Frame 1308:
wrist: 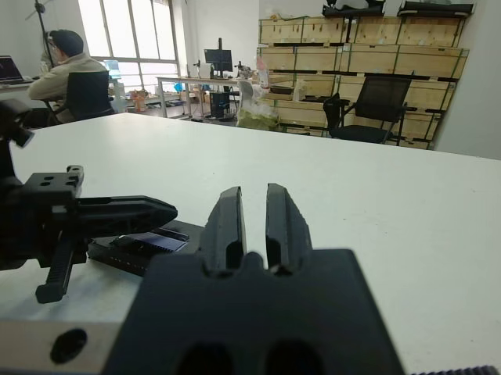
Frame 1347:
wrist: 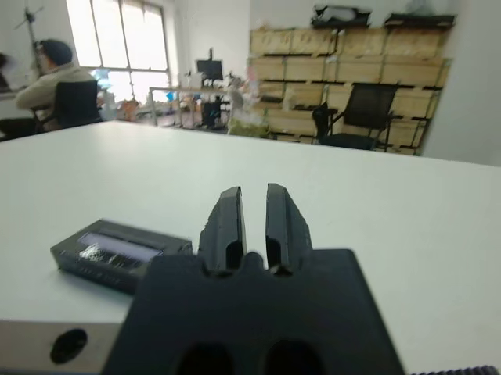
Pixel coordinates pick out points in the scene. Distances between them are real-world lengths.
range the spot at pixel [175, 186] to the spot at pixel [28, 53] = 386.9 centimeters.
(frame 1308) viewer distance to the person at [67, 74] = 163.5 centimeters.
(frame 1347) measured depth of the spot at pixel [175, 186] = 38.2 centimeters.
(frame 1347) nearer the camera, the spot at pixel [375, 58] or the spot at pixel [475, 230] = The spot at pixel [475, 230].
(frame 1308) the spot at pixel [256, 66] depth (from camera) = 292.6 centimeters.
